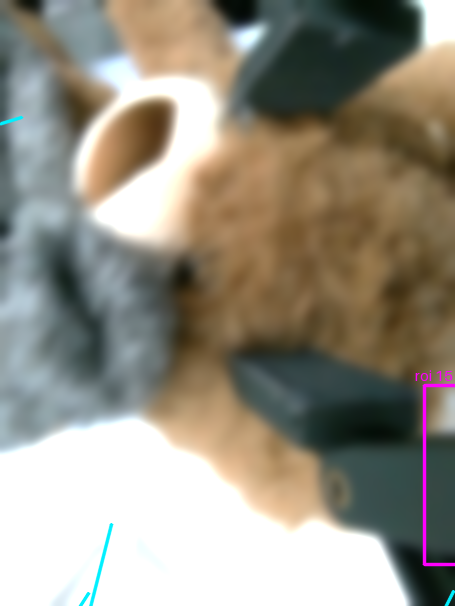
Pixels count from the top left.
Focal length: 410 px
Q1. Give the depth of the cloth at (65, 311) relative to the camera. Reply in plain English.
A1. From the viewpoint of this photo, the cloth at (65, 311) is 8.0 cm away.

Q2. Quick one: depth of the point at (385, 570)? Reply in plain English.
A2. The point at (385, 570) appears at a camera distance of 18.3 cm.

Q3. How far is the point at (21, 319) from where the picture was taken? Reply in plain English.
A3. The distance between the camera and the point at (21, 319) comes out to 7.8 cm.

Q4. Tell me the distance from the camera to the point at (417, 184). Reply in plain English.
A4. From the lens, the point at (417, 184) is about 8.6 cm away.

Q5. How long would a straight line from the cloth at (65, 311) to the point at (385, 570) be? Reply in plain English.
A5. The cloth at (65, 311) and the point at (385, 570) sit about 18.2 cm from each other.

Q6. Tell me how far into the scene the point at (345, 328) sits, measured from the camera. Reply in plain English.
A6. The point at (345, 328) appears at a camera distance of 9.1 cm.

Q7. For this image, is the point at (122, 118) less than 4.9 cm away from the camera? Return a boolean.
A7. false

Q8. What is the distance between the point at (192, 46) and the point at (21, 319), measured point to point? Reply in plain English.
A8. A straight line from the point at (192, 46) to the point at (21, 319) would be 7.6 cm long.

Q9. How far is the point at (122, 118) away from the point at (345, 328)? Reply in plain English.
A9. The distance from the point at (122, 118) to the point at (345, 328) is 7.3 cm.

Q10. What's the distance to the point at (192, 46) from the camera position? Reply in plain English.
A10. The point at (192, 46) is at a depth of 9.8 cm.

